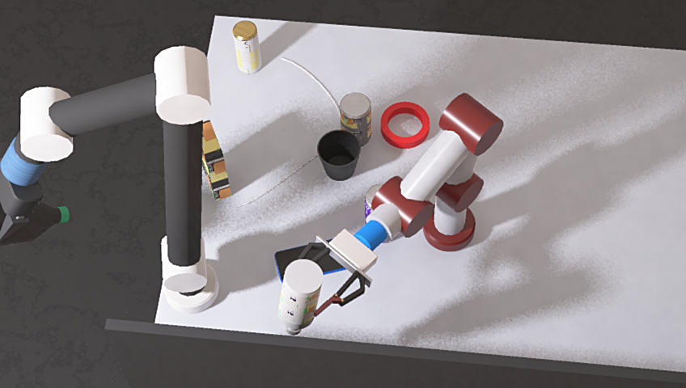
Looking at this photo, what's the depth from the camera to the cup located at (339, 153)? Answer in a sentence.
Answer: The camera sees the cup located at (339, 153) at a depth of 288 centimetres.
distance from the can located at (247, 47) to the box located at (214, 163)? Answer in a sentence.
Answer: The 3D distance between the can located at (247, 47) and the box located at (214, 163) comes to 32 centimetres.
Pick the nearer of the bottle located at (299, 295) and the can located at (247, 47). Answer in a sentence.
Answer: In this photo, of the bottle located at (299, 295) and the can located at (247, 47), the one closer to the camera is the bottle.
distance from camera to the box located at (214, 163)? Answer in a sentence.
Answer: The distance between the lens and the box located at (214, 163) is 272 centimetres.
